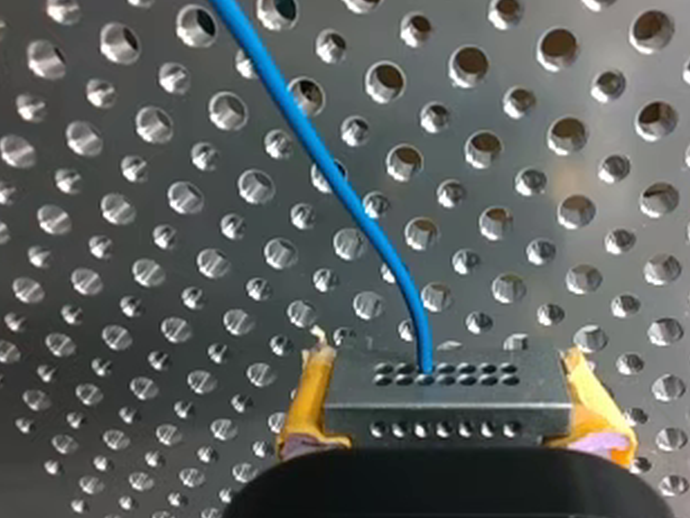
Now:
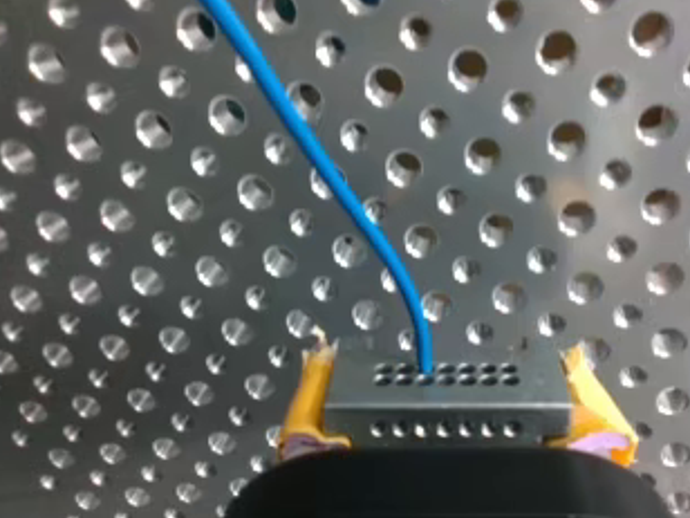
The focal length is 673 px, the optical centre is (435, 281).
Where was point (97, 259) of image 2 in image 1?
[98, 251]
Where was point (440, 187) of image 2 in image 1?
[440, 181]
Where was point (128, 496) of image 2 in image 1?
[132, 481]
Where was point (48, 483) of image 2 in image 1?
[52, 468]
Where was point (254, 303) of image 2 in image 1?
[256, 294]
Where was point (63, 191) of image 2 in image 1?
[64, 185]
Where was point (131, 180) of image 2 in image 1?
[131, 174]
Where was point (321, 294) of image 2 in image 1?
[322, 286]
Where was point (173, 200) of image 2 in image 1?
[174, 194]
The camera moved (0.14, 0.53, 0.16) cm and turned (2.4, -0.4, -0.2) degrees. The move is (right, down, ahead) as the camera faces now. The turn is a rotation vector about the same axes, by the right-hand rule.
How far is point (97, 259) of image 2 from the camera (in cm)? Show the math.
Same point in image 1: (98, 251)
Lens distortion: small
Corrected for the turn = (98, 251) rotated by (-2.4, 0.4, 0.2) degrees = (104, 278)
Disparity in y = 278 - 259 = 19 px
Pixels from centre = 278 - 281 = -3 px
Depth = (focal length * move down - pixels from centre * move ahead) / disparity = (673 * 0.53 - (-3) * 0.16) / 19 = (356.69 - (-0.48)) / 19 = 357.17 / 19 = 18.8 cm
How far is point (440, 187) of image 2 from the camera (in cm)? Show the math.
Same point in image 1: (440, 181)
Lens distortion: small
Corrected for the turn = (440, 181) rotated by (-2.4, 0.4, 0.2) degrees = (445, 210)
Disparity in y = 210 - 187 = 23 px
Pixels from centre = 210 - 281 = -71 px
Depth = (focal length * move down - pixels from centre * move ahead) / disparity = (673 * 0.53 - (-71) * 0.16) / 23 = (356.69 - (-11.36)) / 23 = 368.05 / 23 = 16.0 cm
